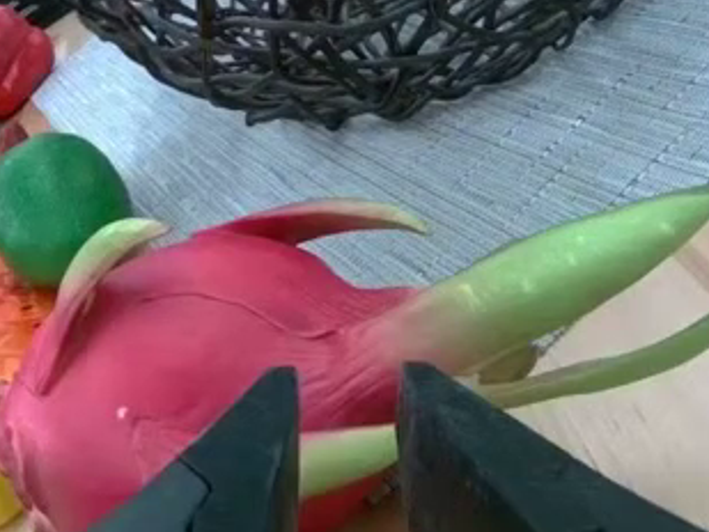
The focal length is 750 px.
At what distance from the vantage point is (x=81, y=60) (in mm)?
551

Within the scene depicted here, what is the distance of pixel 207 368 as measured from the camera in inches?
6.36

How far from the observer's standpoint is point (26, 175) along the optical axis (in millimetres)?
311

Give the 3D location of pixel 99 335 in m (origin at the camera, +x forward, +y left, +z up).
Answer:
(0.171, 0.060, -0.017)

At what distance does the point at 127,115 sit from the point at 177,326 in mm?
309

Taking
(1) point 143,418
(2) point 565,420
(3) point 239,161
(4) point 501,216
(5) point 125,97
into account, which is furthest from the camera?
(5) point 125,97

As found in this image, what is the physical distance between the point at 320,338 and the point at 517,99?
0.496 feet

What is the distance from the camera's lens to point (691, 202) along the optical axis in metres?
0.148

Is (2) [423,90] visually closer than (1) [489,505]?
No

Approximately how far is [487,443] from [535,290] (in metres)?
0.072

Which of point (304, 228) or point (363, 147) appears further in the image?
point (363, 147)

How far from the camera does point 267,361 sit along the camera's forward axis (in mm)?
161

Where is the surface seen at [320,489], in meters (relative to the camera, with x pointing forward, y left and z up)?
(0.142, 0.007, -0.043)

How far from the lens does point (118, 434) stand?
15.9cm

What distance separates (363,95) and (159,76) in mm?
88

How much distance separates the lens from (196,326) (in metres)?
0.167

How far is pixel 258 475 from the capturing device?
0.233ft

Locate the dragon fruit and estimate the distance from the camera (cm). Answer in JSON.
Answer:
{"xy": [203, 370], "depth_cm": 16.2}
